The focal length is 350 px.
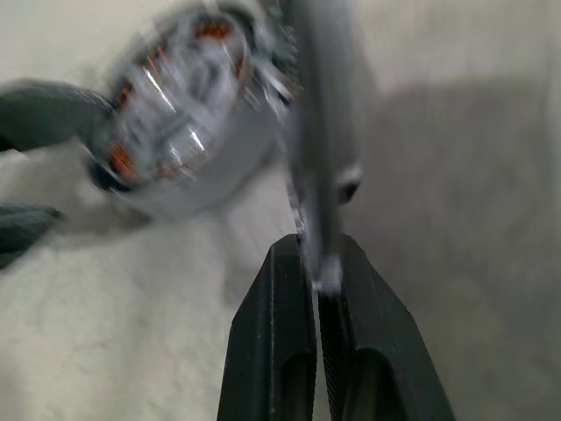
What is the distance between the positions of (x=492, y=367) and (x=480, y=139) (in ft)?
0.233

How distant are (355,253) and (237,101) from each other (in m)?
0.081

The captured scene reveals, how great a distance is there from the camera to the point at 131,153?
153mm

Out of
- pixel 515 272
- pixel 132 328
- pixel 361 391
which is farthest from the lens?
pixel 132 328

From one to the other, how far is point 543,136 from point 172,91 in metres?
0.139

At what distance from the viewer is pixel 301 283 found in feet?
0.232

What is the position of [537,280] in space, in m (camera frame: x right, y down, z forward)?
(0.071, 0.019, 0.093)

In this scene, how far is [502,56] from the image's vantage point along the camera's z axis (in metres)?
0.121

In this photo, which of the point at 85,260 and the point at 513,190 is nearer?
the point at 513,190

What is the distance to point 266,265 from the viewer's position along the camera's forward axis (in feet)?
0.251

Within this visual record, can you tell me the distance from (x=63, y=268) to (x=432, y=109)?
0.198 meters

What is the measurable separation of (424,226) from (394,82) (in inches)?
2.42

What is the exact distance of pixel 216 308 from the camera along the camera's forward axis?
0.449ft

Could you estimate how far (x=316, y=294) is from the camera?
0.074 metres

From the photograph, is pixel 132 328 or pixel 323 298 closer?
pixel 323 298

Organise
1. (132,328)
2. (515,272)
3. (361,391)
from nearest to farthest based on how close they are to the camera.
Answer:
(361,391)
(515,272)
(132,328)

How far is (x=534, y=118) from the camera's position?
0.360 feet

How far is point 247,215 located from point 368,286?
84 millimetres

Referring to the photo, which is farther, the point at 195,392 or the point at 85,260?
the point at 85,260

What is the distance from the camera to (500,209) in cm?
10.4

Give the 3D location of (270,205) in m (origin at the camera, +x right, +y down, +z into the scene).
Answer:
(-0.002, -0.002, 0.143)

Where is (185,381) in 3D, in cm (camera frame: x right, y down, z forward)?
(-3.4, 6.5, 13.0)

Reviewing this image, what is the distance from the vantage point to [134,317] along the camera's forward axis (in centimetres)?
15.4
